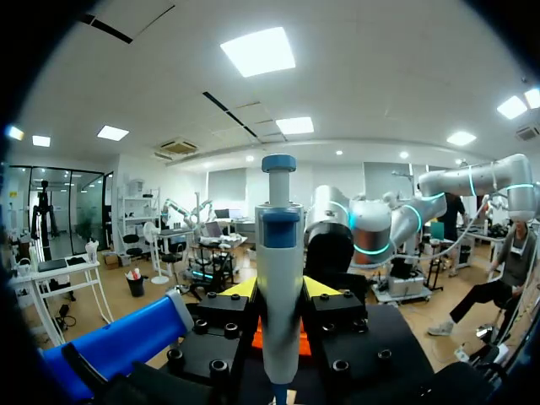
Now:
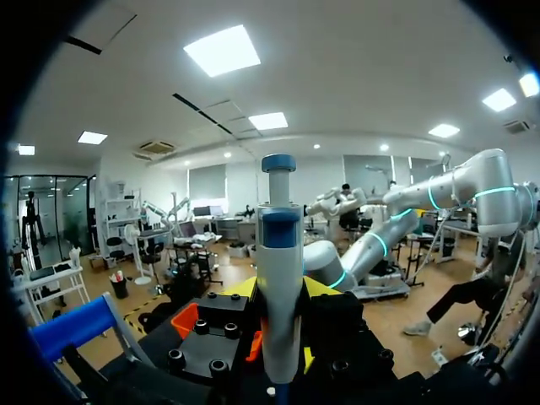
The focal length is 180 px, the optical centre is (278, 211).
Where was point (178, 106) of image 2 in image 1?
[206, 106]
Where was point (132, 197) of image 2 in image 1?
[151, 195]
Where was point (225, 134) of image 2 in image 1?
[250, 137]
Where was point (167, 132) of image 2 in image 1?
[191, 132]
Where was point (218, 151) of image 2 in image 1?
[240, 154]
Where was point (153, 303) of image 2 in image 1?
hidden
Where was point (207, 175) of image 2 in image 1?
[229, 177]
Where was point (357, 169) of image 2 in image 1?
[376, 176]
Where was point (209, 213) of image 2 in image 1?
[228, 216]
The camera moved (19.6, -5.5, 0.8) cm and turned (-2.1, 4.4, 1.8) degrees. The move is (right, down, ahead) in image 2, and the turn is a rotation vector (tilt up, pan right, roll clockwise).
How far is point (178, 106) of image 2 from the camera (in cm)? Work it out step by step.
Same point in image 1: (206, 106)
Lens distortion: too large to triangulate
Depth ≈ 194.1 cm
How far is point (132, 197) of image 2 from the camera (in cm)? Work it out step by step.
Same point in image 1: (151, 195)
Lens distortion: too large to triangulate
Depth ≈ 359.6 cm
